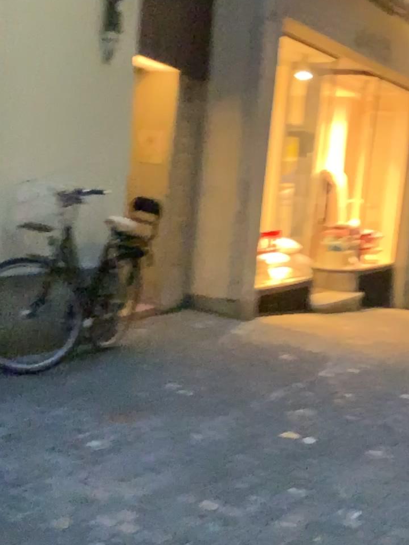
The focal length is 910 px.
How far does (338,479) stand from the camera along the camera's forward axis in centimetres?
403

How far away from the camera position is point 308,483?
3939 mm

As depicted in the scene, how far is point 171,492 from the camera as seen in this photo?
3.68m

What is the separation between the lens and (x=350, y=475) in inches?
161

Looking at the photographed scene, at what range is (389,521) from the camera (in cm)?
353

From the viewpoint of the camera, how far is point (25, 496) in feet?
11.3

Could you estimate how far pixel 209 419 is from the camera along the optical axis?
482 cm
